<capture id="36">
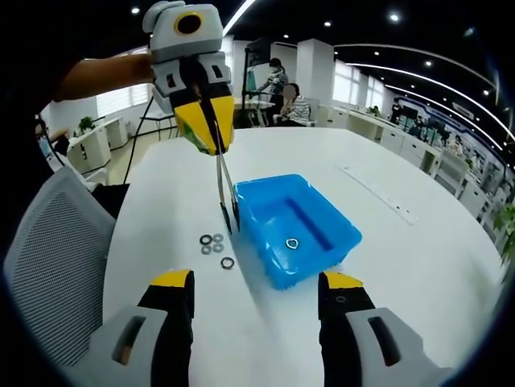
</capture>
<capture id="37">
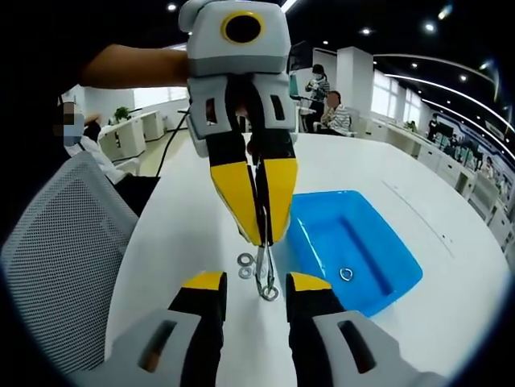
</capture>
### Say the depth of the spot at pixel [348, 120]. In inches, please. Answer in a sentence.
The scene depth at the spot at pixel [348, 120] is 72.8 in.

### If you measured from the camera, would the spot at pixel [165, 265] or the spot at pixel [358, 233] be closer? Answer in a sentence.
Comparing the spot at pixel [165, 265] with the spot at pixel [358, 233], the nearer to the camera is the spot at pixel [165, 265].

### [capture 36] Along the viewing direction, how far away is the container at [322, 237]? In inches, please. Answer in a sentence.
The estimated depth of the container at [322, 237] from the camera is 9.5 in.

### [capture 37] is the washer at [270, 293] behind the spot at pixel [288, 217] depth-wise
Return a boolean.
true

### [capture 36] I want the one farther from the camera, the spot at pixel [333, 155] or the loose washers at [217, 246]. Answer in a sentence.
Comparing the spot at pixel [333, 155] with the loose washers at [217, 246], the object at greater depth is the spot at pixel [333, 155].

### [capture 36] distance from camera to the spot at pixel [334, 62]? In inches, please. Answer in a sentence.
Looking through the camera, the spot at pixel [334, 62] is about 133.1 in away.

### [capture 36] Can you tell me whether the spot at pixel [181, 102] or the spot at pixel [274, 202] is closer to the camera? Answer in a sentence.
The nearer to the camera, of the spot at pixel [181, 102] and the spot at pixel [274, 202], is the spot at pixel [181, 102].

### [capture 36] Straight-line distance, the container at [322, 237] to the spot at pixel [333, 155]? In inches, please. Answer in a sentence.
The straight-line distance between the container at [322, 237] and the spot at pixel [333, 155] is 15.9 in.

